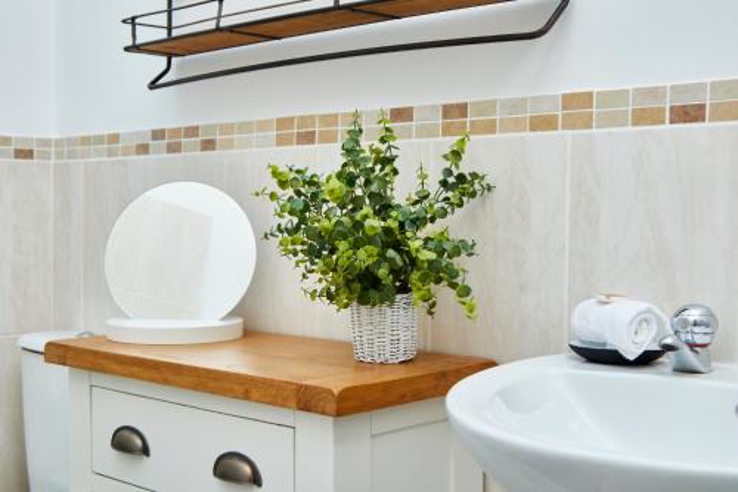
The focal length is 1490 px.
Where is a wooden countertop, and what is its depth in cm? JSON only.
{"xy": [272, 371], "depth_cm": 230.5}
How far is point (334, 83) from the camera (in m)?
2.72
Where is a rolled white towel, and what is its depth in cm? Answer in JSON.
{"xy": [619, 325], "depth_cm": 213.7}
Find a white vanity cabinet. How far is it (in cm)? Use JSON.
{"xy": [261, 420], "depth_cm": 229.0}
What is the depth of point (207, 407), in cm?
238.4
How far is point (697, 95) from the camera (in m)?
2.23
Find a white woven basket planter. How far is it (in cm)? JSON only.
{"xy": [385, 331], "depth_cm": 237.0}
